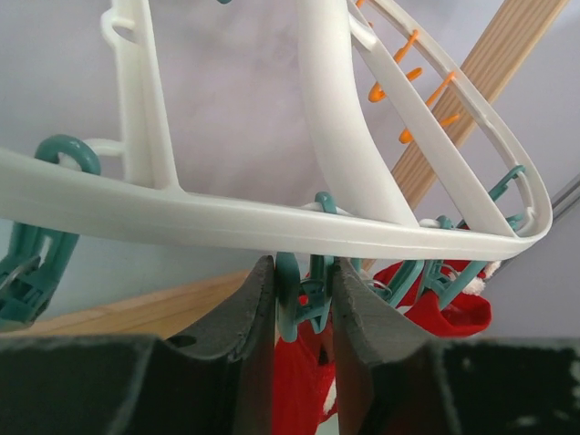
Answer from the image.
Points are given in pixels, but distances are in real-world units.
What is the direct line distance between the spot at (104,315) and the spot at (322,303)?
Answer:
about 40.7 cm
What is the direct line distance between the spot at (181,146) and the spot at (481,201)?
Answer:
about 45.2 cm
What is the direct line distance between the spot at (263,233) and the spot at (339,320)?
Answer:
about 3.3 cm
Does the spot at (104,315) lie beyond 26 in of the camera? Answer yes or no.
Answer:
no
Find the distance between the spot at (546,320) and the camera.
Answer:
about 74.9 cm
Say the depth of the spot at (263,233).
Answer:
about 10.0 cm
